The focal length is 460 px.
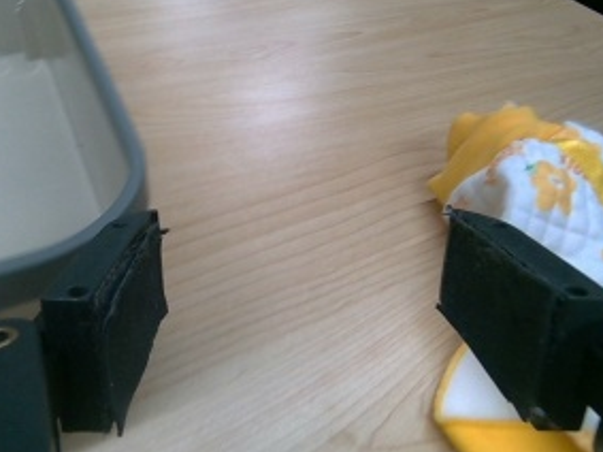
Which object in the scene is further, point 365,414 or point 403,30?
point 403,30

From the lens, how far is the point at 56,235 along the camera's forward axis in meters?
0.219

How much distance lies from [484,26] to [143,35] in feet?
1.096

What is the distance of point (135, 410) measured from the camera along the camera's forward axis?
0.176 metres

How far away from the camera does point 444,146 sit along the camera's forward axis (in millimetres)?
328

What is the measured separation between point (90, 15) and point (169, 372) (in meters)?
0.314

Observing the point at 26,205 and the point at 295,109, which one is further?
the point at 295,109

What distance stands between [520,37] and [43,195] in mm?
457

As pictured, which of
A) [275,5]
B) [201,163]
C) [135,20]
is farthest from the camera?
[275,5]

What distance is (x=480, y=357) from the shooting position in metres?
0.092

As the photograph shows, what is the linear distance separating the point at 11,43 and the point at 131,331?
1.040ft

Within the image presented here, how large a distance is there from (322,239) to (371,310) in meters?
0.046

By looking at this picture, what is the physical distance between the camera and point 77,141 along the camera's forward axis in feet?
0.849

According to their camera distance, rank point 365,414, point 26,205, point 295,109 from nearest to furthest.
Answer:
point 365,414 < point 26,205 < point 295,109

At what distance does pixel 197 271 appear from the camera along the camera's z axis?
223mm

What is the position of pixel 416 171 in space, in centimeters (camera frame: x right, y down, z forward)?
(7.3, -3.5, 30.5)

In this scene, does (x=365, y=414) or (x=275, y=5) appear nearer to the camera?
(x=365, y=414)

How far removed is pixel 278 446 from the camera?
179mm

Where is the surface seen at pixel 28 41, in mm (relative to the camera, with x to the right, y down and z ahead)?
(-188, -127, 297)

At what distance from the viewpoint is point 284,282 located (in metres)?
0.229

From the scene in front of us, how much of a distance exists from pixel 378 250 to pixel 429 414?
86 mm

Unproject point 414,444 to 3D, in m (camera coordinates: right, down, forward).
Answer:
(0.044, 0.087, 0.192)

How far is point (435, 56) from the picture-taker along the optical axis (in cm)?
41.5
